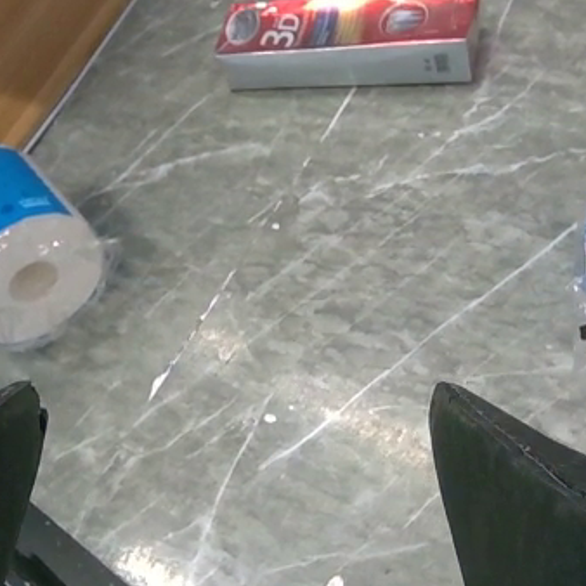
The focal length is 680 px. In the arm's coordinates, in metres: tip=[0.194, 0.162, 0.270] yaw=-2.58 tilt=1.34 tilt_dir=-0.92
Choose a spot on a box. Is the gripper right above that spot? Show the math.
Box: at (408, 33)
Where the gripper would land: (420, 547)
Offset right in the image ~ 0.031 m
Offset up in the image ~ 0.336 m
Image right, in the arm's axes = (cos(yaw), sin(yaw)) = (cos(-2.58), sin(-2.58)) = (-0.846, -0.533)
Image up, in the arm's axes = (-sin(yaw), cos(yaw)) = (0.533, -0.846)
Move = offset right * image right + offset up * image up = 0.031 * (-0.846, -0.533) + 0.336 * (0.533, -0.846) = (0.153, -0.301) m
Goal = tip + move = (0.194, 0.162) + (0.153, -0.301) = (0.347, -0.139) m
Length of the move = sqrt(0.153**2 + (-0.301)**2) = 0.338 m
Lined up (within 0.02 m)? 0.338 >= 0.02, so no
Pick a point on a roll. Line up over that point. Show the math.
Roll: at (14, 257)
Where the gripper would land: (420, 547)
Offset right in the image ~ -0.230 m
Offset up in the image ~ 0.178 m
Image right, in the arm's axes = (cos(yaw), sin(yaw)) = (cos(-2.58), sin(-2.58)) = (-0.846, -0.533)
Image up, in the arm's axes = (-sin(yaw), cos(yaw)) = (0.533, -0.846)
Move = offset right * image right + offset up * image up = -0.230 * (-0.846, -0.533) + 0.178 * (0.533, -0.846) = (0.289, -0.028) m
Goal = tip + move = (0.194, 0.162) + (0.289, -0.028) = (0.483, 0.134) m
Length of the move = sqrt(0.289**2 + (-0.028)**2) = 0.290 m
Lined up to begin with (within 0.02 m)? 0.290 >= 0.02, so no
